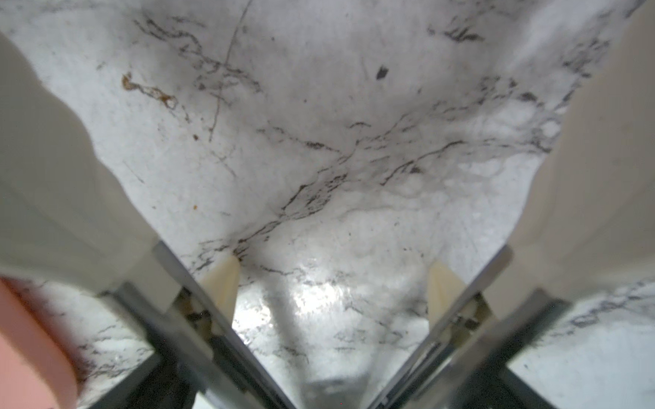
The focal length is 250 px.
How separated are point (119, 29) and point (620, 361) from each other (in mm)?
223

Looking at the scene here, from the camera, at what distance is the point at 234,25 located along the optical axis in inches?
2.96

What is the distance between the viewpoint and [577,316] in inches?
4.12

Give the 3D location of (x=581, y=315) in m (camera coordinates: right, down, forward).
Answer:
(0.102, 0.042, 0.104)

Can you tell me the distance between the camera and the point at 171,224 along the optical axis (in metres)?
0.096

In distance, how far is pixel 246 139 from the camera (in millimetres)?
86

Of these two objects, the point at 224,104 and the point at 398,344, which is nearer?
the point at 224,104

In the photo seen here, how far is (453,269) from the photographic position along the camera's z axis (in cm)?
9.9

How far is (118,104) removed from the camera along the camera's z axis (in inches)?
3.28

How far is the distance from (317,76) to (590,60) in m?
0.084

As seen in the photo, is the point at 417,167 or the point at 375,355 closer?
the point at 417,167

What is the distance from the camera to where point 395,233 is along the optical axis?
3.76 inches

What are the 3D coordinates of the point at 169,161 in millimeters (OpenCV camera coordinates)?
(-57, -15, 89)

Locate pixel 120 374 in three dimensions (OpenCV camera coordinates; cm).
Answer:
(-9.8, 7.5, 12.1)

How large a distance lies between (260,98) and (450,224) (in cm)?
8.0

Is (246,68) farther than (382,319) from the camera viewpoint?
No

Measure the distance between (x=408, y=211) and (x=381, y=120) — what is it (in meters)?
0.033

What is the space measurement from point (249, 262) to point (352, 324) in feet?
0.162

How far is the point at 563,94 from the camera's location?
3.12 inches

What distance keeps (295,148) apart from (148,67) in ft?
0.175

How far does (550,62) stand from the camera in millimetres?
77
